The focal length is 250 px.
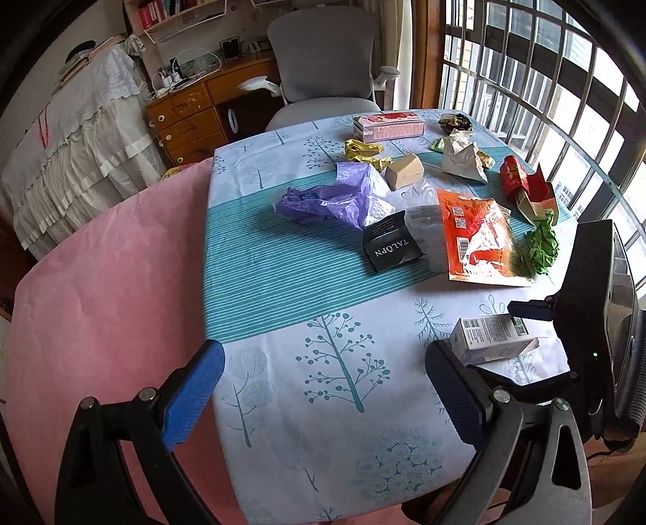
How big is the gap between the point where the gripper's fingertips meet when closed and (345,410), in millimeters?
124

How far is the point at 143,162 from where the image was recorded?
3.249 feet

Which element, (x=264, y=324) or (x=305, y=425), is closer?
(x=305, y=425)

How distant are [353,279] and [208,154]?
1323 millimetres

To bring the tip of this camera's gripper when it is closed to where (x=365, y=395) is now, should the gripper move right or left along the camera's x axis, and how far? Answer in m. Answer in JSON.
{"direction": "right", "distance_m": 0.041}

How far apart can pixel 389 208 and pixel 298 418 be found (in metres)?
0.25

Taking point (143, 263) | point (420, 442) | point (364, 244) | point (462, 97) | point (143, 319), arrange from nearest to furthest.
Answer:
point (420, 442) → point (364, 244) → point (143, 319) → point (143, 263) → point (462, 97)

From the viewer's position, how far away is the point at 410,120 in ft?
1.29

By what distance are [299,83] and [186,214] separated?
2.755 feet

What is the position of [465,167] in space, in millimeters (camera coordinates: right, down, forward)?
(223, -162, 314)

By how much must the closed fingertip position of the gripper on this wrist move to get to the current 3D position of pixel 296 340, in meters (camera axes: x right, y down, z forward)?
(-0.025, 0.035, 0.118)

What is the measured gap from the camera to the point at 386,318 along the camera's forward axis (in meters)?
0.25

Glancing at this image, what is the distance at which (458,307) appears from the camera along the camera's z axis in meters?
0.24

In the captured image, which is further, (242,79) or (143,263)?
(242,79)

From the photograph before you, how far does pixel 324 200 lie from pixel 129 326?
50.2 cm

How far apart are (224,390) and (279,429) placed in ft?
0.23

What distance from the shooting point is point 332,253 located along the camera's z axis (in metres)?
0.30

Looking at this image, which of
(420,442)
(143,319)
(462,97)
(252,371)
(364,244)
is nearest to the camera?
(420,442)

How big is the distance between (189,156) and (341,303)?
1.36m

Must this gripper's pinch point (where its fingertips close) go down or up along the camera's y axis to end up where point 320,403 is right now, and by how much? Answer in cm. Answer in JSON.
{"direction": "down", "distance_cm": 9.0}

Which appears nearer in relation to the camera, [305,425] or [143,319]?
[305,425]

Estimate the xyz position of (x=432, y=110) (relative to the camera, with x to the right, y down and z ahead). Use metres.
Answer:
(0.286, -0.420, 0.498)

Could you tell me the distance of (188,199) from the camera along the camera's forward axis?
60.2 cm

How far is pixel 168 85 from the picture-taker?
33.41 inches

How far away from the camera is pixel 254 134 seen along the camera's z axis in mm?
1289

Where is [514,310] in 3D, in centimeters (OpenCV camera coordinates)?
(18.7, 3.7, 18.6)

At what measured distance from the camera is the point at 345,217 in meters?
0.28
